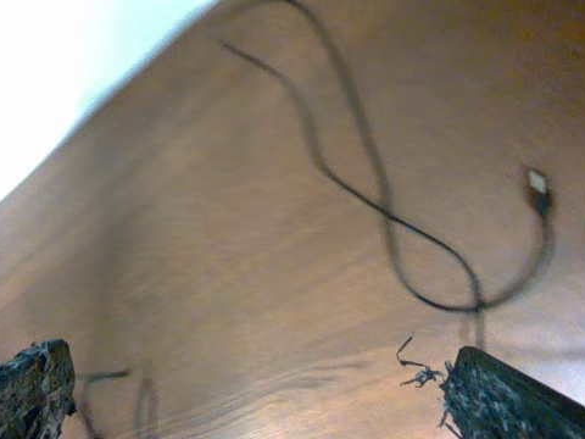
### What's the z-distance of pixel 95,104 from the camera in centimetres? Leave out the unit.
50.3

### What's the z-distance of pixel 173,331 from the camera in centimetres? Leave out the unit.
44.9

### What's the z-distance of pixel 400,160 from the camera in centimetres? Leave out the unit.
36.7

